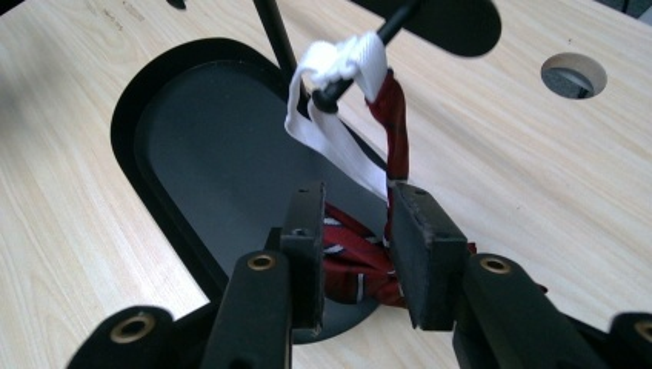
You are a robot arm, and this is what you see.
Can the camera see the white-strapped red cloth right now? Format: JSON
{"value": true}

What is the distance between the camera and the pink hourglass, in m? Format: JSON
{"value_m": null}

